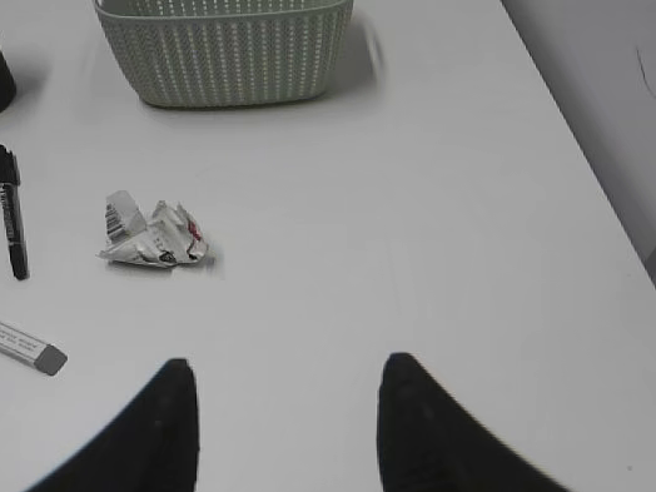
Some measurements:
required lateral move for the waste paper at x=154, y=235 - Left
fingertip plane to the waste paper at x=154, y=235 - 11.2 in
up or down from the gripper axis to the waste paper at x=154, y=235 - Down
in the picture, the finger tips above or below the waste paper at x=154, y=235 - Below
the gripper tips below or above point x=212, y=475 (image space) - Above
